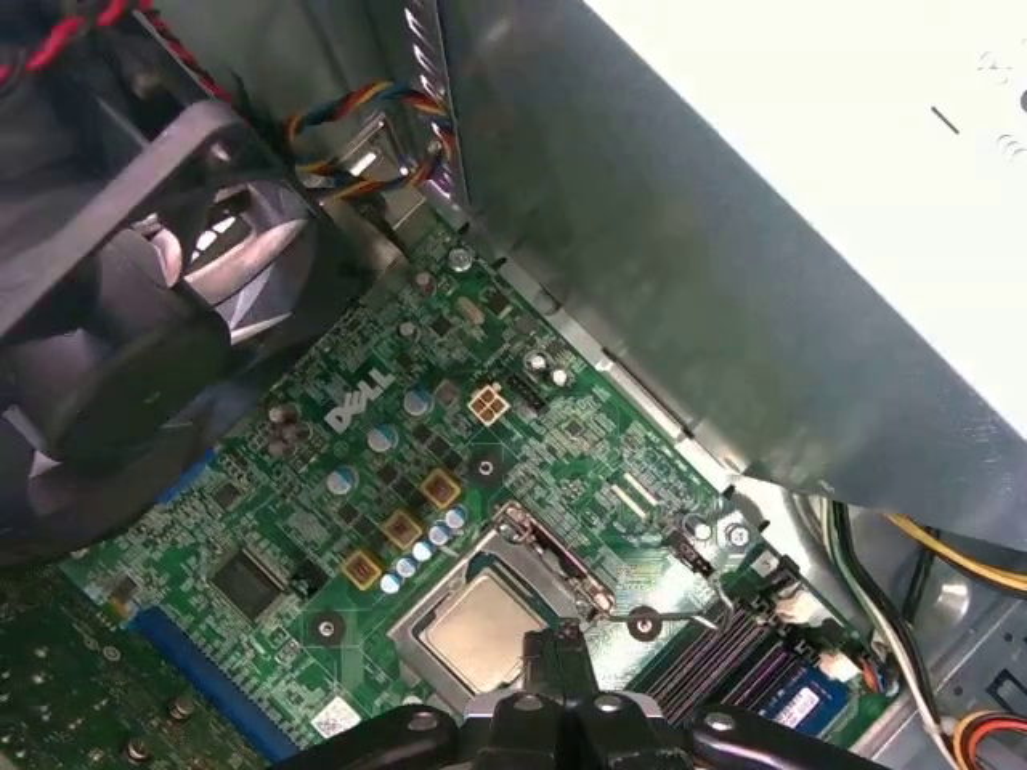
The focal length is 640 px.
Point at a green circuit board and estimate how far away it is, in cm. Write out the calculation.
Position in the image: (443, 329)
Edge pixels: (256, 702), (609, 381)
Span in pixels = sqrt((609 - 256)^2 + (702 - 381)^2) = 477 px
Actual span: about 16.0 cm
Distance = focal length * actual span / span in pixels = 640 * 16.0 / 477 = 21.5 cm
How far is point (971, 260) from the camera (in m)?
0.075
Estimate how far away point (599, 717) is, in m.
0.100
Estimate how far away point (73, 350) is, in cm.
9.8
